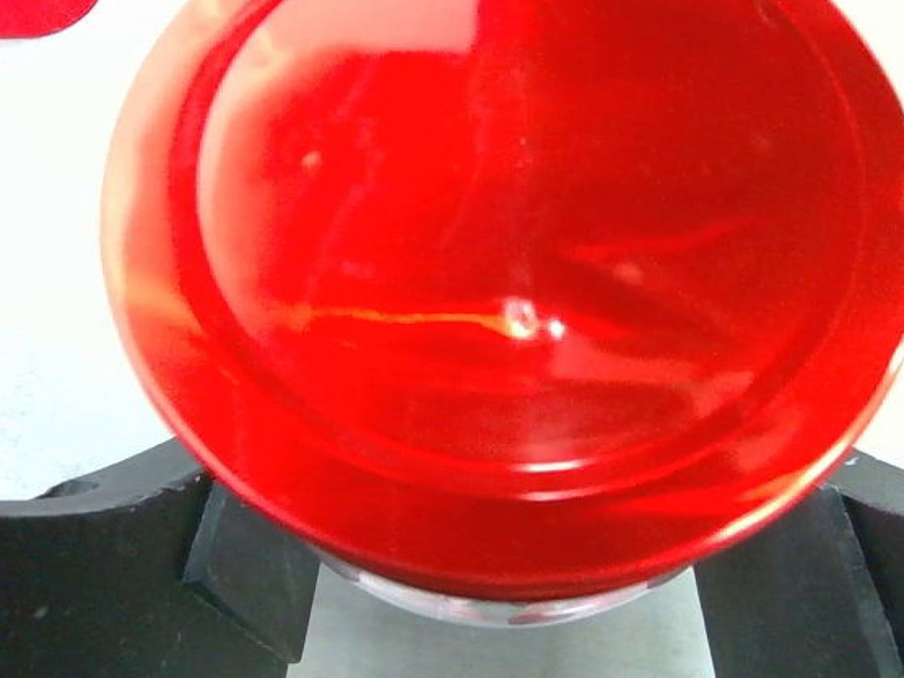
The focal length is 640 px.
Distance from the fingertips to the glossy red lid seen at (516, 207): 4 inches.
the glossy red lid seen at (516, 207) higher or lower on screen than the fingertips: Higher.
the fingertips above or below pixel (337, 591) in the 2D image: Above.
